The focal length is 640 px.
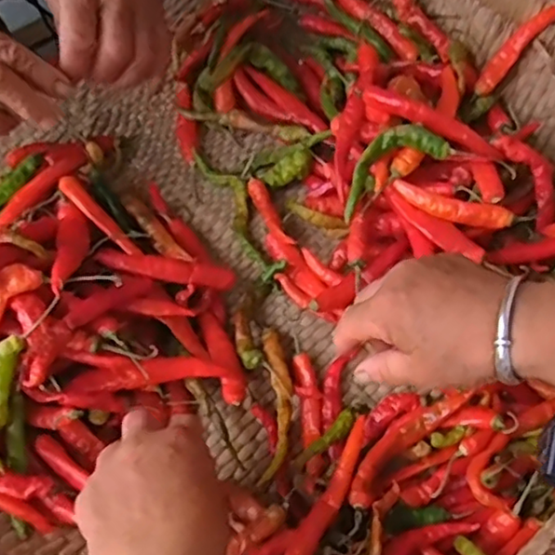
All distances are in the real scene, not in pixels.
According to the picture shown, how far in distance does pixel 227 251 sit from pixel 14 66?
0.189 metres

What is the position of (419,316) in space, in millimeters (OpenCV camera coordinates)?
(71, 19, 317)

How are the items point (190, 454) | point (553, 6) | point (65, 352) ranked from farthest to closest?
point (553, 6) → point (65, 352) → point (190, 454)

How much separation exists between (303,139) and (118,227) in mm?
162

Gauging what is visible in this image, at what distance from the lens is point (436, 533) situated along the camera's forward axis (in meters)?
0.380

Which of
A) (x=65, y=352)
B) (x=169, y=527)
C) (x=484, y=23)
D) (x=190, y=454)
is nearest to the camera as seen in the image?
(x=169, y=527)

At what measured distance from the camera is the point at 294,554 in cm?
37.4

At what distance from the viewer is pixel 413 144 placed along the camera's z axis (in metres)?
0.454

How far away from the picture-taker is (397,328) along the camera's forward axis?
32.4 cm

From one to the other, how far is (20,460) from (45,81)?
0.249m

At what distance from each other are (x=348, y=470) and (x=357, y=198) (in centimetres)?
19.7

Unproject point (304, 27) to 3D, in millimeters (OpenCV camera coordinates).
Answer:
(25, -224, 601)

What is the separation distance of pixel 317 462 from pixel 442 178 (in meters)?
0.231

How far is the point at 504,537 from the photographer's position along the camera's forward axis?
0.378 metres

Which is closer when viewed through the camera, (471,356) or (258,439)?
(471,356)

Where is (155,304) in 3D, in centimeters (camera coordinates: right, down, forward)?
(-8.3, 1.9, 44.9)

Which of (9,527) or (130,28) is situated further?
(130,28)

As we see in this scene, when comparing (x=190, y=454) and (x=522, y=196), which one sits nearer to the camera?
(x=190, y=454)

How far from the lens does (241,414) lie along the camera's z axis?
46.2 cm

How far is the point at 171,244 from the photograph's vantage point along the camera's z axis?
498mm

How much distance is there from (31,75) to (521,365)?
36.0 cm

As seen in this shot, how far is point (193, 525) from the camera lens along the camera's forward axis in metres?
0.307

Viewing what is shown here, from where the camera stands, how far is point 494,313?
11.88 inches
